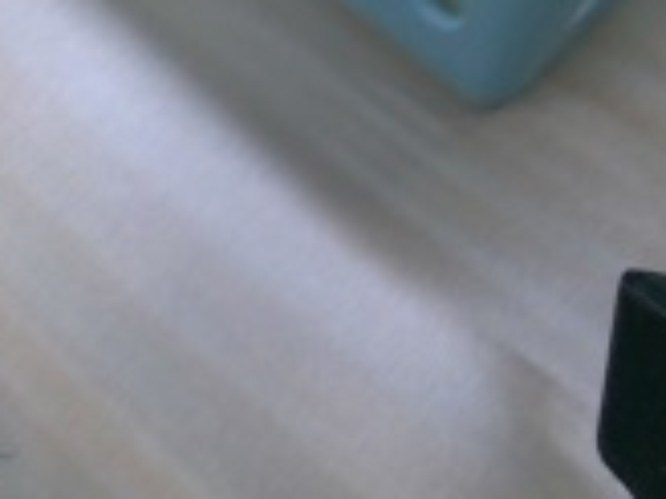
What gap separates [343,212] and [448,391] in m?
0.030

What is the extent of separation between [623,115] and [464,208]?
28 millimetres

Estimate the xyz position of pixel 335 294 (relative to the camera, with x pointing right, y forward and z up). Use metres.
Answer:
(0.000, 0.131, -0.007)

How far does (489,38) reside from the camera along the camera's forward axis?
0.395ft

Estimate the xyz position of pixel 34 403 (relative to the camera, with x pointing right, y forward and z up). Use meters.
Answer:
(-0.044, 0.126, -0.023)

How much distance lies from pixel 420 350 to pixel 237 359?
1.04 inches

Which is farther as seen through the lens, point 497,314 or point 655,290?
point 497,314

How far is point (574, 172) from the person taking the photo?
137mm

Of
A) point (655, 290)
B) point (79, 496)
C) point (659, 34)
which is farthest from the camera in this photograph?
point (659, 34)

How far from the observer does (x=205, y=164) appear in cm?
13.7

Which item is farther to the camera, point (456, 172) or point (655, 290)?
point (456, 172)

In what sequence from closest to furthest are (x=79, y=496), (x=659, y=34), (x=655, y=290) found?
1. (x=655, y=290)
2. (x=79, y=496)
3. (x=659, y=34)

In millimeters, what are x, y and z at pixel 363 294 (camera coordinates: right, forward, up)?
(4, 132, -7)

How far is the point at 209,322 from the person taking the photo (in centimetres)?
13.0

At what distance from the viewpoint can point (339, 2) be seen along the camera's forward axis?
0.476 ft

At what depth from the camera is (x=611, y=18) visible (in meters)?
0.145

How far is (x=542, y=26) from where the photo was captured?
0.117 metres

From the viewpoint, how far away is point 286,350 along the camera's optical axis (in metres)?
0.129

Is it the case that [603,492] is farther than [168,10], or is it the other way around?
[168,10]

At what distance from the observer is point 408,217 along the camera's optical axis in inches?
5.32

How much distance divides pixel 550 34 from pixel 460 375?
0.157 feet

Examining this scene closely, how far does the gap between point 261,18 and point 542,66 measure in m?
0.044

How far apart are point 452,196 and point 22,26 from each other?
7.6 cm
